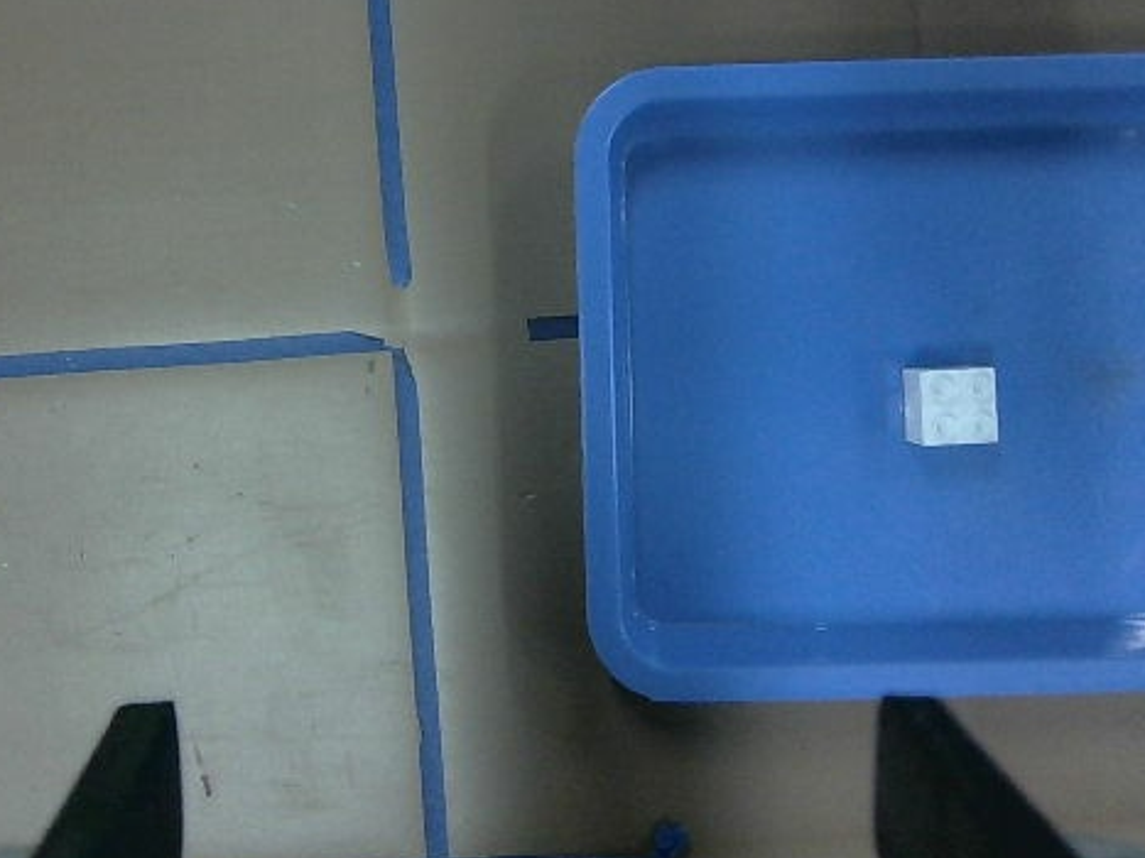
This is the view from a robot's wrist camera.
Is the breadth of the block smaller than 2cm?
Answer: No.
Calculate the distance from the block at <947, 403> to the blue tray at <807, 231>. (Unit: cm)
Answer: 9.3
